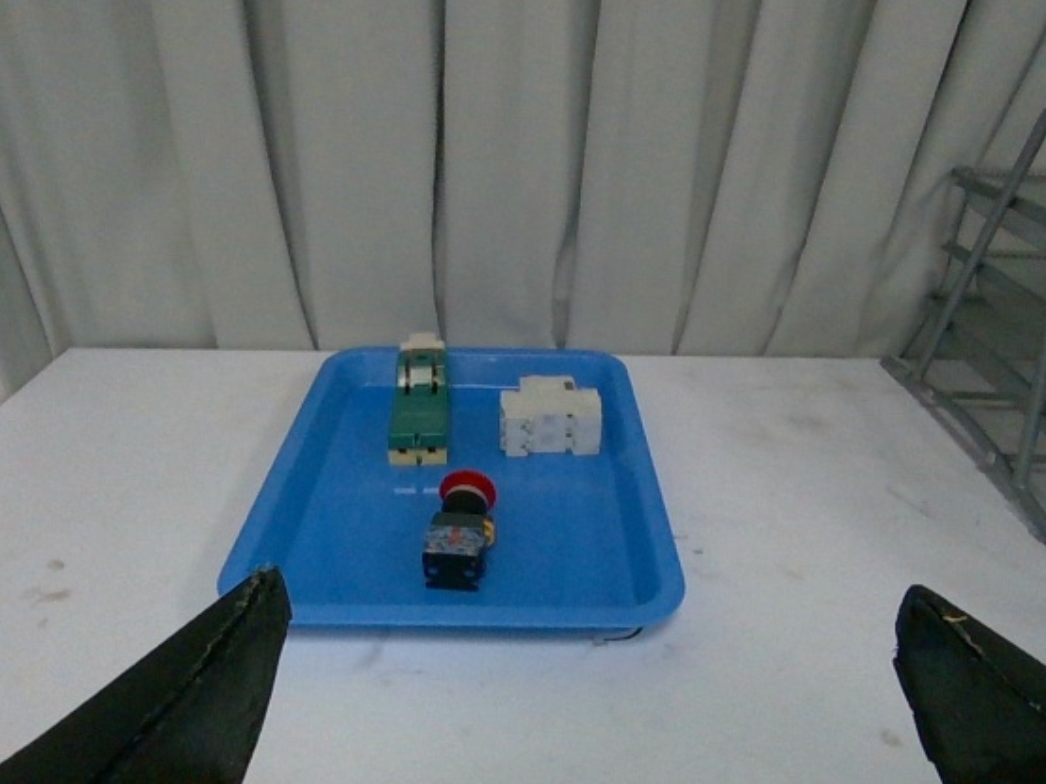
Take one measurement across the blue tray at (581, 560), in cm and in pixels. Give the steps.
Actual size: about 26.5 cm
Opposite edges: (262, 486), (658, 491)
Size in pixels = sqrt((658 - 262)^2 + (491 - 486)^2) = 396 px
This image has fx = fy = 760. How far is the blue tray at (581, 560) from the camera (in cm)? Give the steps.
Depth = focal length * actual size / size in pixels = 760 * 26.5 / 396 = 50.9 cm
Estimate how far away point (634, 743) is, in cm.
38.3
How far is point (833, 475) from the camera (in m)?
0.588
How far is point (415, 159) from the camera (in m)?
0.629
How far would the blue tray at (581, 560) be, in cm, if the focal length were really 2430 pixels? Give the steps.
Depth = focal length * actual size / size in pixels = 2430 * 26.5 / 396 = 162.6 cm
